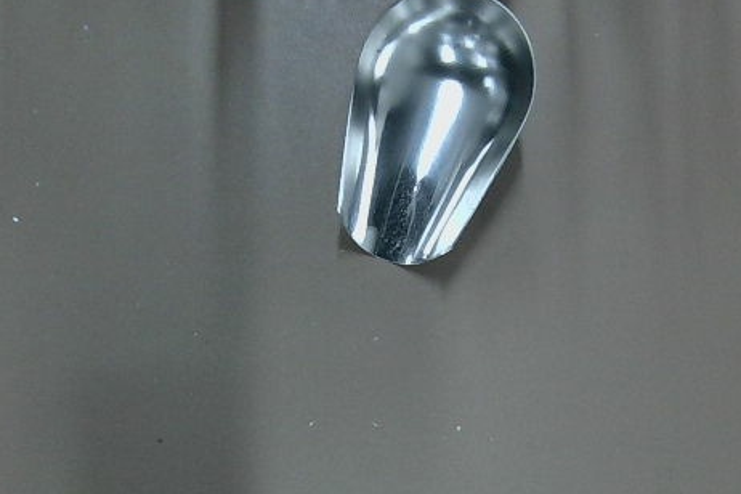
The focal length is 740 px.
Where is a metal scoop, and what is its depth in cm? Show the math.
Position in the image: (438, 125)
Edges: (352, 94), (523, 123)
Size in the image = √((523 − 352)² + (123 − 94)²) = 173 px
Real size ≈ 9.4 cm
Depth = focal length × real size / size in the image = 740 × 9.4 / 173 = 40.2 cm
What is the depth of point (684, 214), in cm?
43.9
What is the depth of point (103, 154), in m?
0.422
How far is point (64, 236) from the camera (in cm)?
41.7
